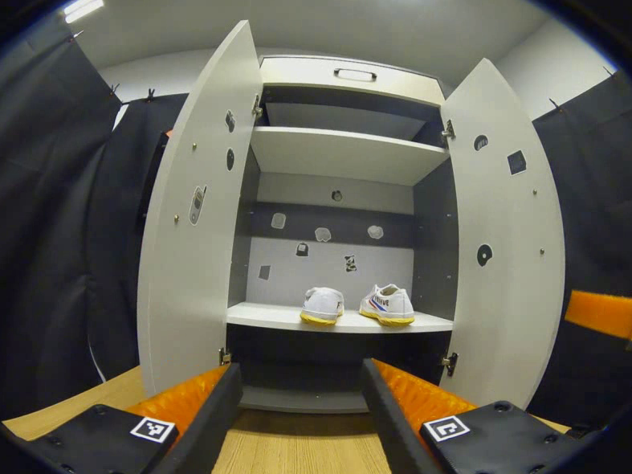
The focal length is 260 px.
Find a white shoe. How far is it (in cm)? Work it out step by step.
Pixel: (324, 301)
Edge pixels: (305, 301), (343, 311)
Apparent span = sqrt((343 - 305)**2 + (311 - 301)**2) = 39 px
Physical span ~ 7.1 cm
Distance from the camera = focal length * physical span / apparent span = 260 * 7.1 / 39 = 47.3 cm
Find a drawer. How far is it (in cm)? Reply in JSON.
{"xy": [286, 70], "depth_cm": 51.0}
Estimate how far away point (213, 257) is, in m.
0.377
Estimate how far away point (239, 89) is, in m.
0.367
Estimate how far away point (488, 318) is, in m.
0.342
